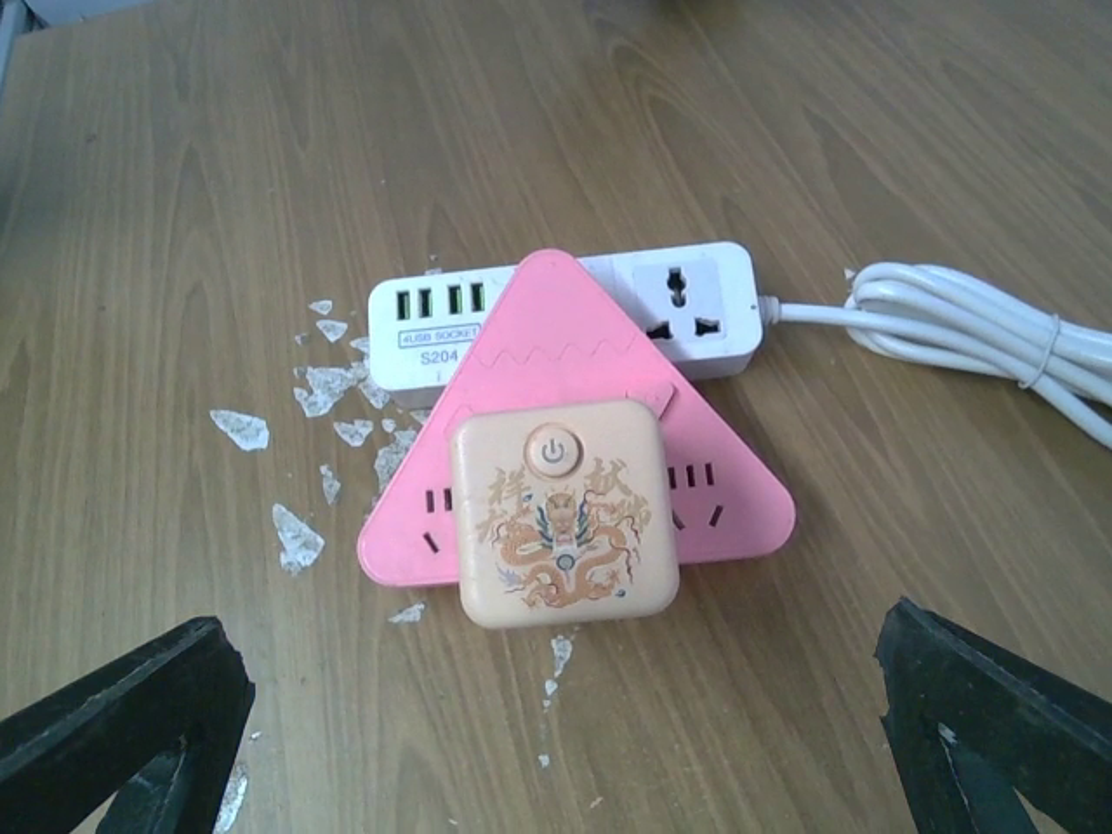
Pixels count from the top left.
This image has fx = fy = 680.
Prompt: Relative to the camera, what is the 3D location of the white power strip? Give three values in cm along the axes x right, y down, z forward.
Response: 5.2, -5.0, 27.4

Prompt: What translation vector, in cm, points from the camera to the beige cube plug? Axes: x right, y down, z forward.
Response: 0.2, 3.0, 17.2

